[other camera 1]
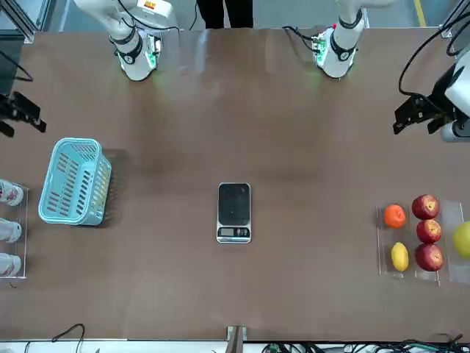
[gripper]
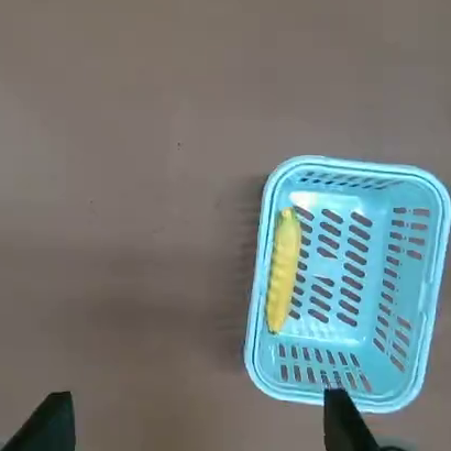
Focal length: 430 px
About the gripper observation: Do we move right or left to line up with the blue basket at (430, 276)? Right.
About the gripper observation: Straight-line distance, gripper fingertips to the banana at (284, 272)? Approximately 430 mm.
